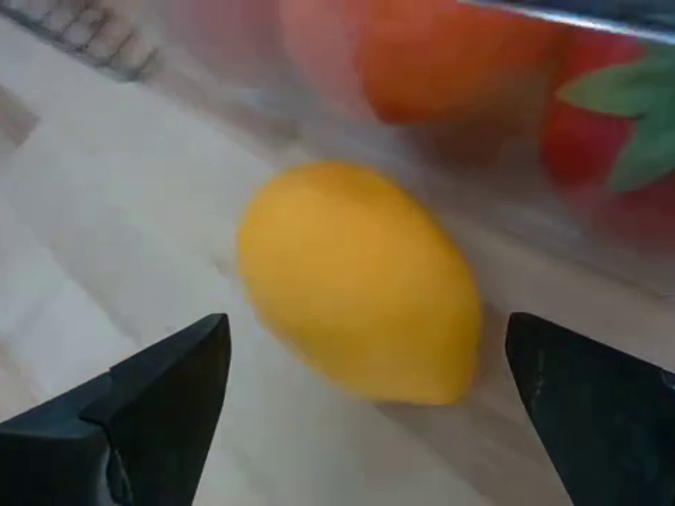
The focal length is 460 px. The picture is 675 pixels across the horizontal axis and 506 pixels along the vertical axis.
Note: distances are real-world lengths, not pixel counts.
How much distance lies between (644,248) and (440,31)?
0.088 meters

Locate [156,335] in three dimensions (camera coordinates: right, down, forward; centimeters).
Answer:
(-7.1, 3.2, 17.7)

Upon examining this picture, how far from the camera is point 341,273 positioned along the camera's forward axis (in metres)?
0.108

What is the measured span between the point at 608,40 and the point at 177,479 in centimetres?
11.4

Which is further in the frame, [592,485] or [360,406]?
[360,406]

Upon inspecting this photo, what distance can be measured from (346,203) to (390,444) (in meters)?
0.074

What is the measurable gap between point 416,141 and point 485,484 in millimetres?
114

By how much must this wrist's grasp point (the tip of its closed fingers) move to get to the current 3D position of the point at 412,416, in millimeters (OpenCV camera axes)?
(15, 29, 27)

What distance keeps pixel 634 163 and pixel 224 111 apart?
166mm

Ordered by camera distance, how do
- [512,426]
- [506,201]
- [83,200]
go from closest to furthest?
[512,426] < [506,201] < [83,200]

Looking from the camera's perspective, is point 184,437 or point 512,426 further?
point 512,426

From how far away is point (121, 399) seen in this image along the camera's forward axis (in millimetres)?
65

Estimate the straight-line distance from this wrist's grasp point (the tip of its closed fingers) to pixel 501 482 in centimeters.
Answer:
5.8

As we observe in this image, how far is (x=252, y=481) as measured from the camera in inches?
5.71

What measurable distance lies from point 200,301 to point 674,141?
0.152 m

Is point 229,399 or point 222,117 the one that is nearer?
point 229,399

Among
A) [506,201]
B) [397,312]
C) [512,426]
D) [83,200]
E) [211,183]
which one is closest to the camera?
[397,312]

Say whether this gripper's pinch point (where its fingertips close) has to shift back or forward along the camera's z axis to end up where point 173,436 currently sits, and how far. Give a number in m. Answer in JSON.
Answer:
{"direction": "back", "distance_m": 0.033}

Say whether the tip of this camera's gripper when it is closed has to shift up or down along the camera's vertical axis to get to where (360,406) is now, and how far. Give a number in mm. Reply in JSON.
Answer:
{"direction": "down", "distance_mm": 28}

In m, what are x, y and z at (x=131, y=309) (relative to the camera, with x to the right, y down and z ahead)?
(-0.085, 0.024, 0.185)

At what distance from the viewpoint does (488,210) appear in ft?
0.496

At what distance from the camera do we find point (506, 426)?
128mm

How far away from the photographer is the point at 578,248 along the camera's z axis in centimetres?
13.8

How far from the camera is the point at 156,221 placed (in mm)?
197

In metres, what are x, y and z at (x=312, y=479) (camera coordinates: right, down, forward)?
(-0.008, 0.070, 0.139)

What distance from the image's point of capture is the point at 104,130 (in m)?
0.230

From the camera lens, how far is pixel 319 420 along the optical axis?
0.145m
